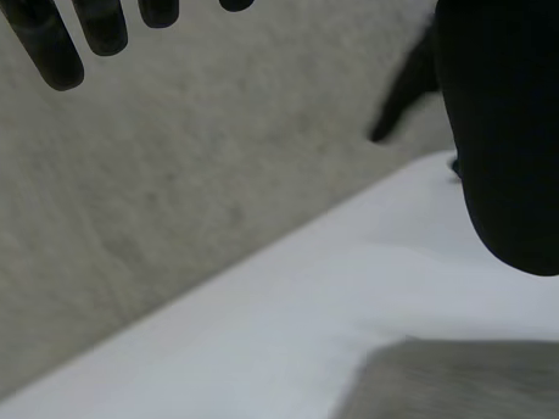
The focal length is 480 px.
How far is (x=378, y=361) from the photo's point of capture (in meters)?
0.37

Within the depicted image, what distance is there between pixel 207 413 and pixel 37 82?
469 mm

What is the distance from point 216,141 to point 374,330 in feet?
1.38

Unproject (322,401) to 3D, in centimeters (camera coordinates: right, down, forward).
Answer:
(3.0, 13.9, 35.3)

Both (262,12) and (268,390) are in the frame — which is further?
(262,12)

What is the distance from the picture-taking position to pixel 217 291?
663 mm

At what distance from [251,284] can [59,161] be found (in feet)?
0.99

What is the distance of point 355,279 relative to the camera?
0.53 metres

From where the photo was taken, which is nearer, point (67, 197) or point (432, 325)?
point (432, 325)

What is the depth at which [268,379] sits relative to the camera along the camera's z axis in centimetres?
40.4

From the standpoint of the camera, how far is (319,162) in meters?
0.84

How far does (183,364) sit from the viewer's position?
0.49 m

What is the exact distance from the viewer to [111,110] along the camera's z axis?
64.9 centimetres

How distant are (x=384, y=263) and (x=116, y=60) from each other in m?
0.45

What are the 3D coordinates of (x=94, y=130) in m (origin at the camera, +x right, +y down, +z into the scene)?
(-0.254, -0.108, 0.637)

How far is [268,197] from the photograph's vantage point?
0.79 meters

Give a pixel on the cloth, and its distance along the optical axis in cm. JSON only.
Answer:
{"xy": [495, 408], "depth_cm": 29.0}

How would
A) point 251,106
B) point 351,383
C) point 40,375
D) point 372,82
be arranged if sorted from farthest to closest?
point 372,82, point 251,106, point 40,375, point 351,383
